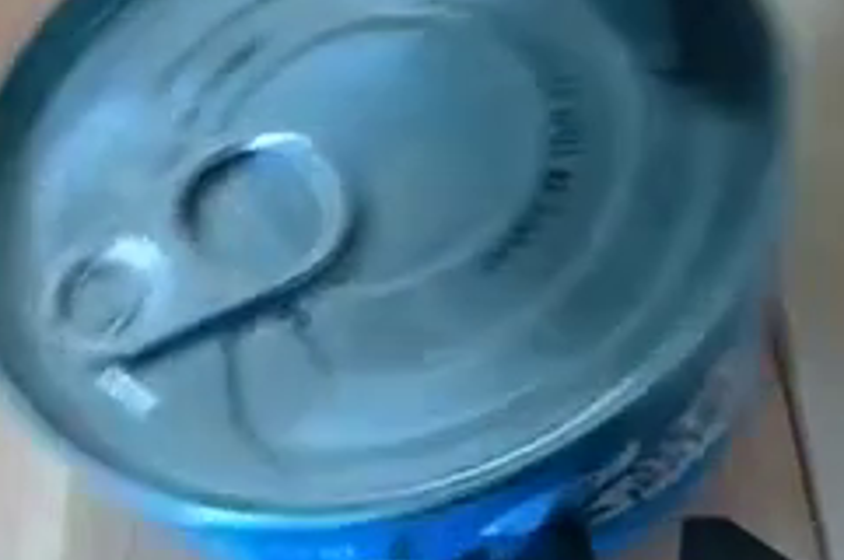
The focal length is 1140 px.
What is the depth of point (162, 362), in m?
0.110
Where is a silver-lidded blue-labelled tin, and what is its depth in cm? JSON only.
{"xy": [369, 232], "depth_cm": 11.2}
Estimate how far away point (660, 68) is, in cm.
11.4
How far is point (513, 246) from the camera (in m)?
0.109
